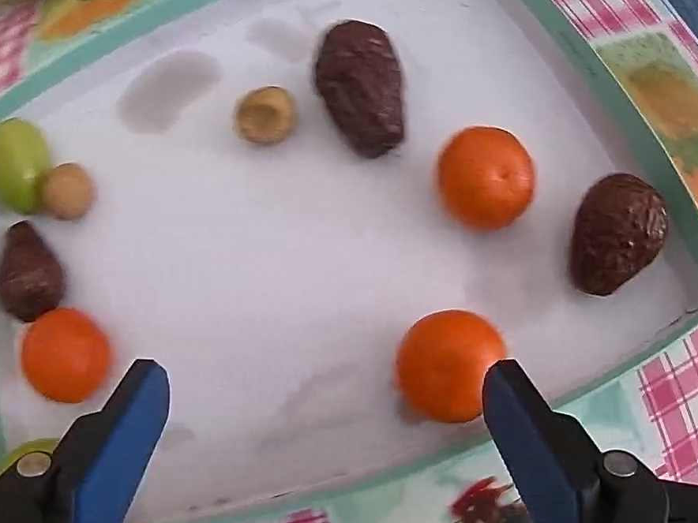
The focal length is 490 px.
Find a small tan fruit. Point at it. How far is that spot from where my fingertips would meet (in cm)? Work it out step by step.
Where the fingertips would meet: at (326, 371), depth ≈ 12.9 cm
Small tan fruit: at (265, 117), depth ≈ 18.7 cm
Ahead = object depth − fingertip depth = 18.7 − 12.9 = 5.8 cm
Right of the fingertips ≈ -2.3 cm
Down from the fingertips ≈ -8.4 cm
Straight-line distance = √(ahead² + right² + down²) = √(5.8² + (-2.3)² + (-8.4)²) = 10.5 cm
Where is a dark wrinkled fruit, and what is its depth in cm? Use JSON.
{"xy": [621, 221], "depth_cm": 13.6}
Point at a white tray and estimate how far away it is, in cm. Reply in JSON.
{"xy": [274, 274], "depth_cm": 18.2}
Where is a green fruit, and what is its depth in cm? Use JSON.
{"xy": [15, 161], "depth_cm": 19.6}
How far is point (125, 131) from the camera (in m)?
0.223
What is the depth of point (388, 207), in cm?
18.3
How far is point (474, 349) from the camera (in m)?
0.133
